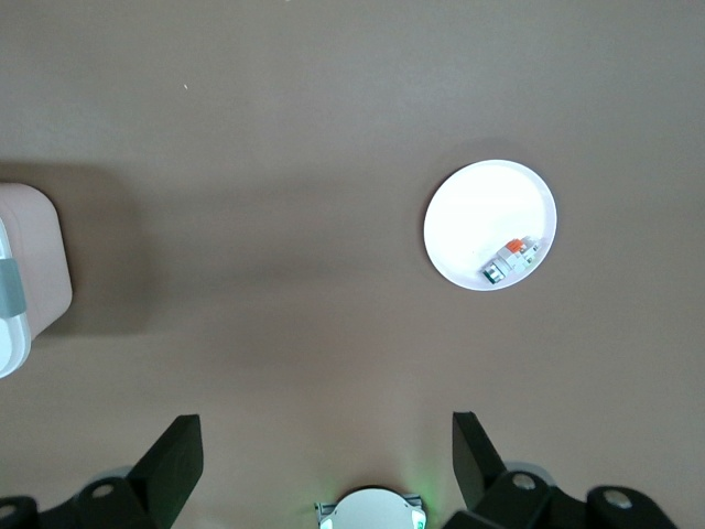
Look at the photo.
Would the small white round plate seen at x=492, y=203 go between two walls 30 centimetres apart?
yes
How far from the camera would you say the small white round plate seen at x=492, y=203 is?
59.2 centimetres
